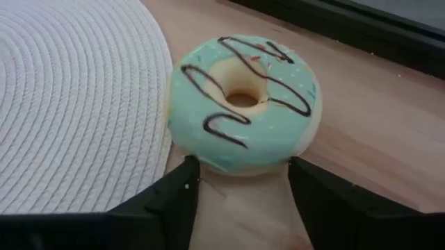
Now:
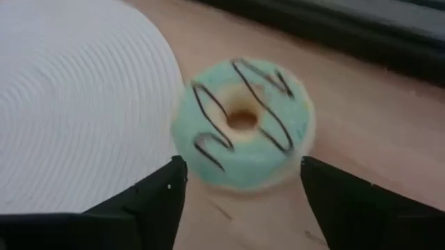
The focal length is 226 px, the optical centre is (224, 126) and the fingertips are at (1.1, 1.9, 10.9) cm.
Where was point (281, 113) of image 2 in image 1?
[287, 79]
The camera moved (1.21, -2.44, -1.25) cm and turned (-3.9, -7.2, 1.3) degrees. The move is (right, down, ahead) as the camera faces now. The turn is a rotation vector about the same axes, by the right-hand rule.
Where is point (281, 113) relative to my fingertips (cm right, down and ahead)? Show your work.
In image 1: (287, 79)
Lens distortion: small
With the camera's turn undone = (287, 79) rotated by (3.9, 7.2, -1.3) degrees = (319, 58)
Disparity in y = 58 - 113 = -55 px
Pixels from centre = 58 - 126 = -68 px
Depth = (focal length · move down - pixels from centre · move ahead) / disparity = (226 · (-2.44) - (-68) · (-1.25)) / (-55) = (-551.44 - 85) / (-55) = -636.44 / (-55) = 11.6 cm
Right of the camera = (x - centre x) · depth / focal length = (281 - 224) · 11.6 / 226 = 2.9 cm
Down from the camera = (y - centre y) · depth / focal length = (113 - 126) · 11.6 / 226 = -0.7 cm
From the fingertips = (right, down, depth) - fingertips = (2.9, -0.7, 11.6) - (1.1, 1.9, 10.9) = (1.8, -2.6, 0.7) cm
Between the fingers? no
